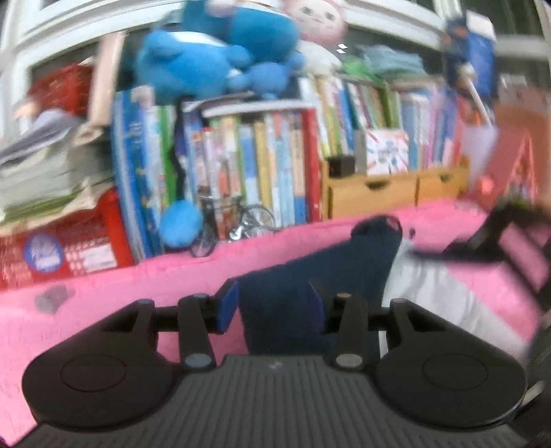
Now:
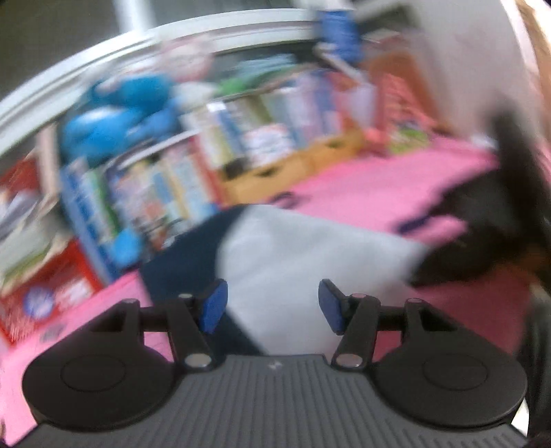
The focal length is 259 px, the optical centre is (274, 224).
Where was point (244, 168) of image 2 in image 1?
[350, 169]
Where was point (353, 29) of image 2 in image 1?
[491, 62]
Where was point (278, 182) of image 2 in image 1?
[380, 199]
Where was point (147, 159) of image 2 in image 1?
[240, 117]
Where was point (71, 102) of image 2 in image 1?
[156, 18]
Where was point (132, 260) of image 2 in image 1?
[185, 242]
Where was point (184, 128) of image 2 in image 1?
[298, 95]
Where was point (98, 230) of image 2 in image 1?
[149, 187]
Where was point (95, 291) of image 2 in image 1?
[120, 264]
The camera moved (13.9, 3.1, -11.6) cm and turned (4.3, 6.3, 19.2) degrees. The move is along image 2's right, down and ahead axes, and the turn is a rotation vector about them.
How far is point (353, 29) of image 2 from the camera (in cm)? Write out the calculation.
Match in image 1: (491, 62)
Lens distortion: too large to triangulate
Estimated depth ≈ 65.3 cm
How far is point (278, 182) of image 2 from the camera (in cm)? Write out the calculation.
Match in image 1: (380, 199)
Lens distortion: too large to triangulate
Estimated depth ≈ 65.7 cm
